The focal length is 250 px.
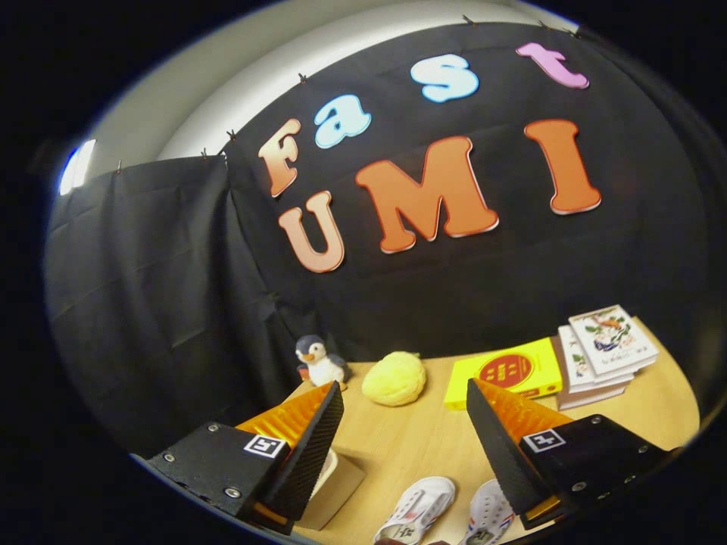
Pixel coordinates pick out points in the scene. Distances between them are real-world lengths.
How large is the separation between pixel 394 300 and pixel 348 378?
0.331 meters

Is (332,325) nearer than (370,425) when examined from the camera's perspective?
No

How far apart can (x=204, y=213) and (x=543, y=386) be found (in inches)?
56.83

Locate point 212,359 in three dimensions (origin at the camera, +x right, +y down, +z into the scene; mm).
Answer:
(-691, 424, 892)

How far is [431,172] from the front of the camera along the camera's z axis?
0.613 m

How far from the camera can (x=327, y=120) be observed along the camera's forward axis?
711 millimetres

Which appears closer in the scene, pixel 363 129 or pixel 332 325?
pixel 363 129

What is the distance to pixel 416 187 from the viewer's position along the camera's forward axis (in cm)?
64.9

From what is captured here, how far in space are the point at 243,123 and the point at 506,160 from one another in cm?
124.6

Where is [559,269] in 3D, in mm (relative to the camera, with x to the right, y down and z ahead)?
(522, -15, 519)

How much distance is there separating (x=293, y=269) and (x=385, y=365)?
2.151 ft

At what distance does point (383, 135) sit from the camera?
640mm

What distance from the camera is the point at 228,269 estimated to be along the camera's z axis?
1074mm

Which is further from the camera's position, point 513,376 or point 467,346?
point 467,346

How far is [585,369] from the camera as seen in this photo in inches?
11.32

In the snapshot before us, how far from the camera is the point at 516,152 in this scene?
47.9 cm

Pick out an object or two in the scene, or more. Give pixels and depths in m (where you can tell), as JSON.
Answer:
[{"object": "black cloth wall", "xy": [159, 303]}, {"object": "wooden table", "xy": [424, 446], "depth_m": 0.365}, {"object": "plush penguin", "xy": [319, 360], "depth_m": 0.703}]

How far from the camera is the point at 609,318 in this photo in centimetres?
34.7
